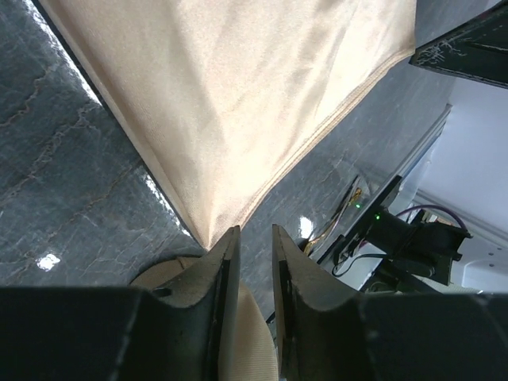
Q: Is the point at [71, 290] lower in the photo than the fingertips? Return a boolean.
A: true
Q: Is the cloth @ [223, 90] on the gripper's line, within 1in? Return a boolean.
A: false
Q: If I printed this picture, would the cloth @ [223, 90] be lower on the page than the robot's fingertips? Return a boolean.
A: false
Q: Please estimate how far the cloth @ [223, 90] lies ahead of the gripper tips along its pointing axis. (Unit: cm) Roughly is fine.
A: roughly 5cm
